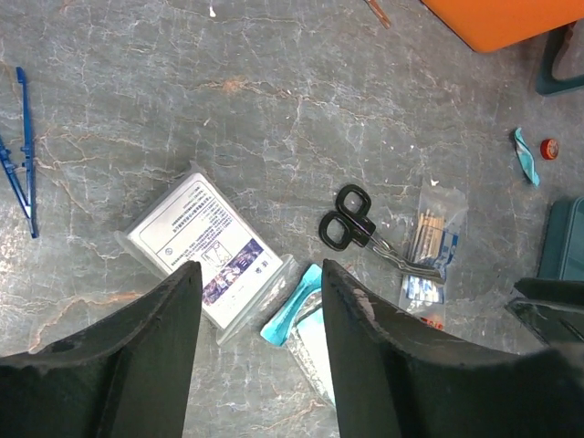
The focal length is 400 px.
For this image, determine the depth of the spot at pixel (110, 145).
a: 12.4 centimetres
b: 26.5 centimetres
b: 26.5 centimetres
What's the camera's distance to the spot at pixel (370, 303)?
a: 10.1 centimetres
b: 7.1 centimetres
c: 5.0 centimetres
a: 10.1 centimetres
Where along the depth axis is the spot at pixel (273, 338), counting from the camera?
a: 53.1 centimetres
b: 88.0 centimetres
c: 32.0 centimetres
d: 19.3 centimetres
c: 32.0 centimetres
quick check: the spot at pixel (397, 63) or the spot at pixel (163, 96) closer to cam?
a: the spot at pixel (163, 96)
b: the spot at pixel (397, 63)
a: the spot at pixel (163, 96)
Guess how far the spot at pixel (385, 110) is from the lens.
a: 172.7 centimetres
b: 38.5 centimetres
c: 81.6 centimetres
b: 38.5 centimetres
How far off is the spot at pixel (6, 173) from whoever took this picture?
a: 37.3 centimetres
b: 14.6 centimetres
c: 23.3 centimetres
c: 23.3 centimetres
